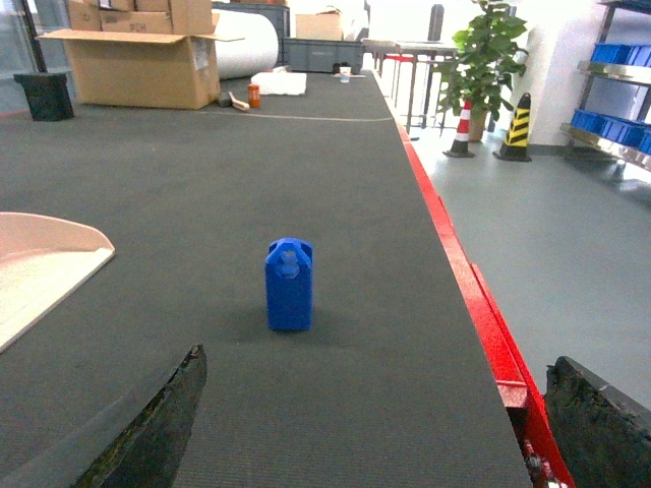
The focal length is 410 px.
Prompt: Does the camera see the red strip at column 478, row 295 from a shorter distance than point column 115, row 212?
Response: yes

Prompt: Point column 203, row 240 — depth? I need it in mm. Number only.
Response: 610

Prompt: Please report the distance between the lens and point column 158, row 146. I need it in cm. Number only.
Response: 104.8

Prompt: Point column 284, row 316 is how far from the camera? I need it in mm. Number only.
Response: 417

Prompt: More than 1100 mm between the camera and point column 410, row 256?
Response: no

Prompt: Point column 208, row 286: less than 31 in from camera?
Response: yes

